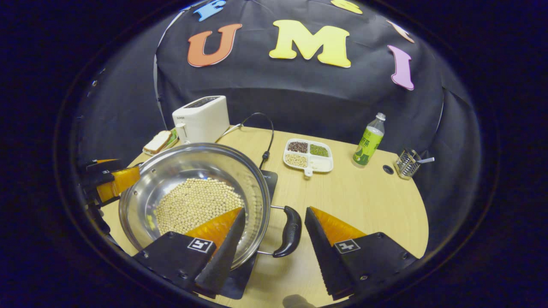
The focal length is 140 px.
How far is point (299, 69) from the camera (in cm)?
46.1
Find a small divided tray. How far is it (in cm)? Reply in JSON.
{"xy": [318, 163], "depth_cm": 40.1}
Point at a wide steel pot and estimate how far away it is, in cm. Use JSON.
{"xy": [198, 161], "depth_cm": 24.0}
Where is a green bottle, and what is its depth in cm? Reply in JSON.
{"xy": [373, 133], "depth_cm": 32.7}
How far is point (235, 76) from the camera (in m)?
0.49
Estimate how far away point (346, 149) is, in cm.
49.6
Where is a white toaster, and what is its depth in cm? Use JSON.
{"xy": [200, 118], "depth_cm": 34.5}
